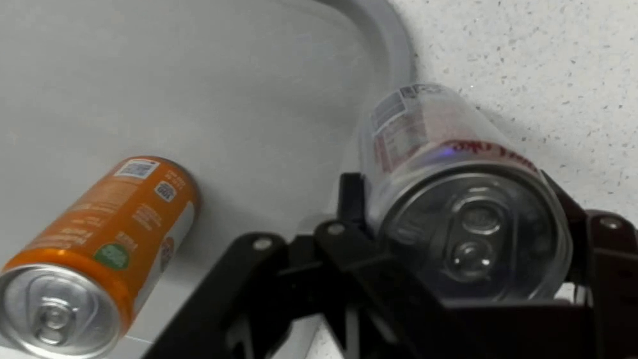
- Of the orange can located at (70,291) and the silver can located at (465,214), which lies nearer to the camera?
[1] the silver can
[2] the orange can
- 1
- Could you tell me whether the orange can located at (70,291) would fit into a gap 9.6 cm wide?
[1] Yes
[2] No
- 1
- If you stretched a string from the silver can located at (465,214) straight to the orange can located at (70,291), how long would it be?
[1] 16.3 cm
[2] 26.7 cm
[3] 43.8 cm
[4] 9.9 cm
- 1
